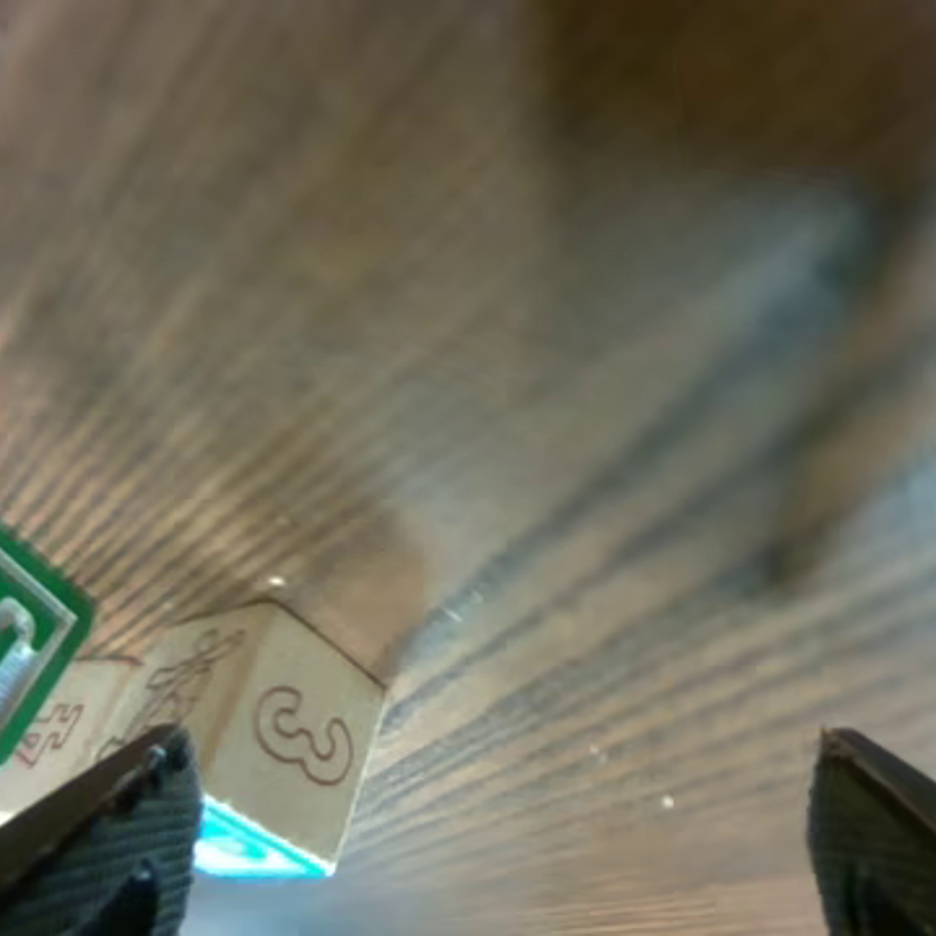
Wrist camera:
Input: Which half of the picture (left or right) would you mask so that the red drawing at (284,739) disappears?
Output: left
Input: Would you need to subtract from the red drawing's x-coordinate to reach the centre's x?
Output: no
